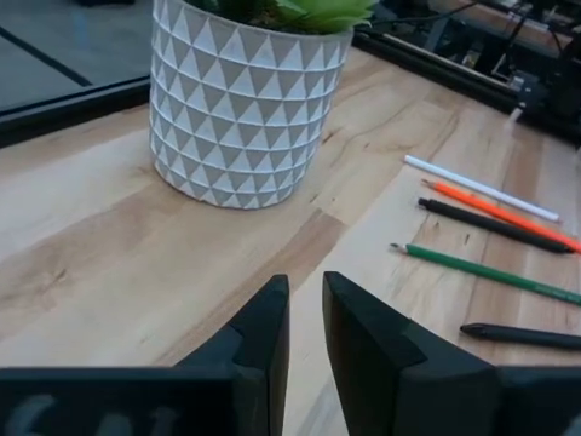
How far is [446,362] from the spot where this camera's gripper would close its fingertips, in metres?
0.05

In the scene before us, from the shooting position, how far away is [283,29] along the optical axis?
0.743 feet

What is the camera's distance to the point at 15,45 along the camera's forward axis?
7.071 ft

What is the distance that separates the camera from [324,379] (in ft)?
0.68

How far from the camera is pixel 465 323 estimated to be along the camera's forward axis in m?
0.27

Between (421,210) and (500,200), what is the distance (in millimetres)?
113

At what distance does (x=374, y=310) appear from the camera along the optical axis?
8.1cm

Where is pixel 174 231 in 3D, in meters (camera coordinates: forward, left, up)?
(0.255, 0.077, -0.009)

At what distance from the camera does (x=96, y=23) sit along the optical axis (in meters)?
2.69

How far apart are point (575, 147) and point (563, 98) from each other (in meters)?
0.07

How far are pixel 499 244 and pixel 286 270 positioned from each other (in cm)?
20.8

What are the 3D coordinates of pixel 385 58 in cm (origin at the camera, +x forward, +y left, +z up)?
(70.2, -16.6, 28.1)

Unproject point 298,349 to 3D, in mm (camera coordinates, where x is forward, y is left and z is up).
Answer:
(216, -4, -72)

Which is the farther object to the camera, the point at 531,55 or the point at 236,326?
the point at 531,55

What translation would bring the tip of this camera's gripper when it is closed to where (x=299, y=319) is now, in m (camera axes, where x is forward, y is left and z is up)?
(0.121, -0.001, -0.040)

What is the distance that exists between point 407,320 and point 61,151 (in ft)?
0.96

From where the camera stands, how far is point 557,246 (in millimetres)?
364

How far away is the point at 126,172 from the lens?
0.29m

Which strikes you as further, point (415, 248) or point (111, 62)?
point (111, 62)

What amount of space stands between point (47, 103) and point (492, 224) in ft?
1.29

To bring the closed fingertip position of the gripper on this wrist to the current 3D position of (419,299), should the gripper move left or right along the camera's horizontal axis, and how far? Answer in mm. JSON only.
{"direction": "right", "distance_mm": 84}

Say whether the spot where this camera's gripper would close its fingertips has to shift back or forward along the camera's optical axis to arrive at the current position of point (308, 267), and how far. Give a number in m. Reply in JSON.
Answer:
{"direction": "forward", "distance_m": 0.156}

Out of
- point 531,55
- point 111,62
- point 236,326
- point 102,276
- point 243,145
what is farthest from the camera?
point 111,62

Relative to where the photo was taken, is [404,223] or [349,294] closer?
[349,294]

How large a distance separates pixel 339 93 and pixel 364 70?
135 mm

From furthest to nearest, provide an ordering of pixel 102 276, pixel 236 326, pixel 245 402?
pixel 102 276 → pixel 236 326 → pixel 245 402

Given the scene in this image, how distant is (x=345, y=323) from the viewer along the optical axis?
0.08m
